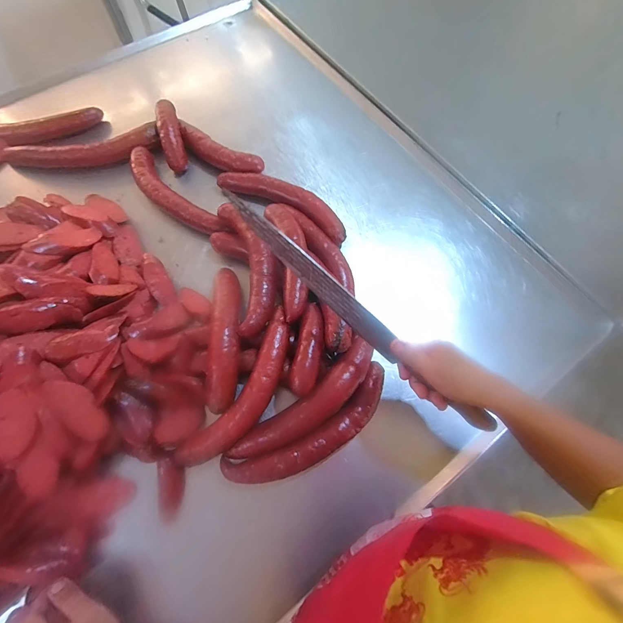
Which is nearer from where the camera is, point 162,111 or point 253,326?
point 253,326

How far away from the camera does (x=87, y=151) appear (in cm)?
57.7

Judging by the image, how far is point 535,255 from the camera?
551 millimetres

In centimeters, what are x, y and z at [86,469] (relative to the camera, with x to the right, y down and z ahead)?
(-28.1, 19.8, 38.9)

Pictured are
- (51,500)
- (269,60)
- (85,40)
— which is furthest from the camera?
(85,40)

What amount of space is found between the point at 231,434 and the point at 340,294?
23.1cm

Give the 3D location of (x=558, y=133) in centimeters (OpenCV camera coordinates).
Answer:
(69.3, -50.0, 87.0)

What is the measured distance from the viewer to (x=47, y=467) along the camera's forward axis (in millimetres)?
371

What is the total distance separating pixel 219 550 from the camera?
457 mm

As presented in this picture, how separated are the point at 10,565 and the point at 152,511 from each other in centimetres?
14.4

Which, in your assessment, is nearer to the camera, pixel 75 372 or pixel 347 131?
pixel 75 372

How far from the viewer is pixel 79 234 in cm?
50.9

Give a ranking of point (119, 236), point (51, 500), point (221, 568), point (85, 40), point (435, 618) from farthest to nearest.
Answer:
point (85, 40) → point (119, 236) → point (221, 568) → point (51, 500) → point (435, 618)

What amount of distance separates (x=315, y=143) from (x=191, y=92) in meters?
0.307

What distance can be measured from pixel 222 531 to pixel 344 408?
10.94 inches

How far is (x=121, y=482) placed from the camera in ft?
1.335

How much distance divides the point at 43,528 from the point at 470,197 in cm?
80.7

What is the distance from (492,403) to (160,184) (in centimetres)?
61.4

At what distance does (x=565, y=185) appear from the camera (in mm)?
971

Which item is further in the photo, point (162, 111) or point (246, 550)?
point (162, 111)

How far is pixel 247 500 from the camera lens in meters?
0.514

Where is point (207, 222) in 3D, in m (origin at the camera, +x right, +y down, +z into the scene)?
(-0.179, -0.154, 0.537)

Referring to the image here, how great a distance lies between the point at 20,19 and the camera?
1.372m
